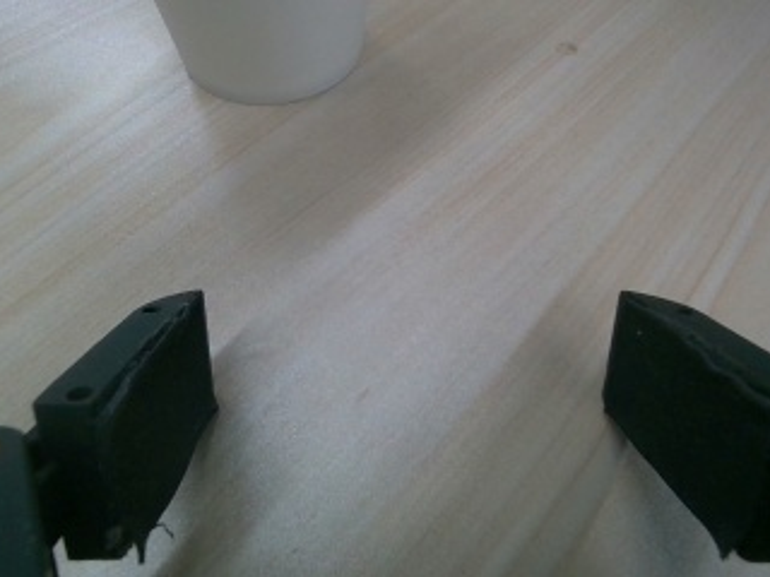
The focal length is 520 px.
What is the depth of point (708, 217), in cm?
12.4
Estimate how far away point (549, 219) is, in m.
0.12
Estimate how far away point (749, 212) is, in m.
0.12
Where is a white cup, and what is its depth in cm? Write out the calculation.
Pixel: (268, 51)
Edges: (179, 51), (359, 51)
Size in pixels = 359 − 179 = 180 px
Physical size ≈ 4.9 cm
Depth = focal length × physical size / size in pixels = 520 × 4.9 / 180 = 14.2 cm
